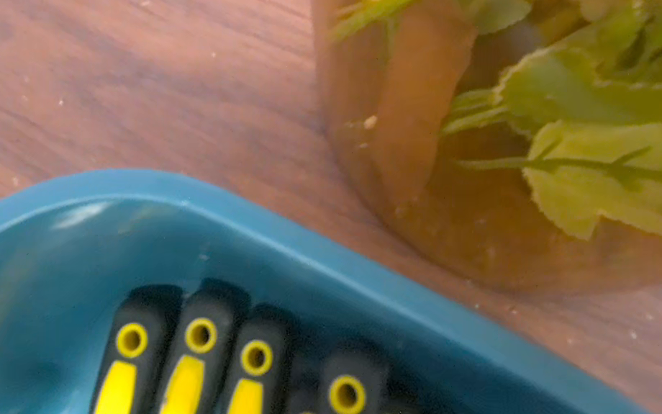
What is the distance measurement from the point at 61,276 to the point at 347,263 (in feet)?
0.234

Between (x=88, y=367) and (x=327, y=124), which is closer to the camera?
(x=88, y=367)

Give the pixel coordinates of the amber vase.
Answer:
(526, 211)

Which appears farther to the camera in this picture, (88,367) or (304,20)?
(304,20)

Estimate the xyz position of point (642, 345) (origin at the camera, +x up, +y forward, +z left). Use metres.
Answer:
(-0.040, 0.162, -0.093)

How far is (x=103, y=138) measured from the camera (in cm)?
17.1

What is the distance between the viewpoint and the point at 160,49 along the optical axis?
0.185 meters

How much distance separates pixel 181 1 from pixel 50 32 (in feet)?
0.178

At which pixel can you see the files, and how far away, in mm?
(178, 391), 126 mm

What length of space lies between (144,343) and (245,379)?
0.097 ft

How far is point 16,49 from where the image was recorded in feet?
0.586

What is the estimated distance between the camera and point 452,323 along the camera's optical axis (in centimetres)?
9.7

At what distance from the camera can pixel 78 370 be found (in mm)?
139

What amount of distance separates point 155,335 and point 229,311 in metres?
0.022

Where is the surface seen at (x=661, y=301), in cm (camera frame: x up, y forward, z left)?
(-2.8, 16.7, -10.1)

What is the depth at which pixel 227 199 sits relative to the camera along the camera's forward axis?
10.1cm

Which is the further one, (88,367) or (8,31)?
(8,31)

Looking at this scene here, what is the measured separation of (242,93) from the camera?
0.596 ft

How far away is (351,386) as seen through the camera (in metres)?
0.125
